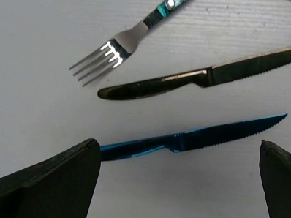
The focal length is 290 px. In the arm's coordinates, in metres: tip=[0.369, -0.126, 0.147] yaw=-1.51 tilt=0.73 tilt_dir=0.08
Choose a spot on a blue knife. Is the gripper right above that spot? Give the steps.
Blue knife: pixel (194, 138)
Spot straight below the gripper: (187, 109)
Error right in the image ≈ 0.008 m
Error up in the image ≈ -0.030 m
Image right, in the arm's axes = (cos(yaw), sin(yaw)) = (cos(-1.51), sin(-1.51)) = (0.061, -0.998)
Image up, in the arm's axes = (-sin(yaw), cos(yaw)) = (0.998, 0.061)
Move = error right × image right + error up × image up = 0.008 × (0.061, -0.998) + (-0.030) × (0.998, 0.061) = (-0.029, -0.010) m
New position = tip + move = (0.369, -0.126) + (-0.029, -0.010) = (0.340, -0.136) m
Distance to move = √((-0.029)² + (-0.010)²) = 0.031 m
Lined up (within 0.02 m)? 0.031 ≥ 0.02, so no
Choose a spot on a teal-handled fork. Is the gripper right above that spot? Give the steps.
Teal-handled fork: pixel (173, 1)
Spot straight below the gripper: (187, 109)
Error right in the image ≈ -0.012 m
Error up in the image ≈ 0.099 m
Image right, in the arm's axes = (cos(yaw), sin(yaw)) = (cos(-1.51), sin(-1.51)) = (0.061, -0.998)
Image up, in the arm's axes = (-sin(yaw), cos(yaw)) = (0.998, 0.061)
Move = error right × image right + error up × image up = -0.012 × (0.061, -0.998) + 0.099 × (0.998, 0.061) = (0.098, 0.018) m
New position = tip + move = (0.369, -0.126) + (0.098, 0.018) = (0.467, -0.108) m
Distance to move = √(0.098² + 0.018²) = 0.100 m
Lined up (within 0.02 m)? 0.100 ≥ 0.02, so no
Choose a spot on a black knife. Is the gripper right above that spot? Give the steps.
Black knife: pixel (209, 74)
Spot straight below the gripper: (187, 109)
Error right in the image ≈ 0.022 m
Error up in the image ≈ 0.034 m
Image right, in the arm's axes = (cos(yaw), sin(yaw)) = (cos(-1.51), sin(-1.51)) = (0.061, -0.998)
Image up, in the arm's axes = (-sin(yaw), cos(yaw)) = (0.998, 0.061)
Move = error right × image right + error up × image up = 0.022 × (0.061, -0.998) + 0.034 × (0.998, 0.061) = (0.035, -0.020) m
New position = tip + move = (0.369, -0.126) + (0.035, -0.020) = (0.404, -0.146) m
Distance to move = √(0.035² + (-0.020)²) = 0.040 m
Lined up (within 0.02 m)? 0.040 ≥ 0.02, so no
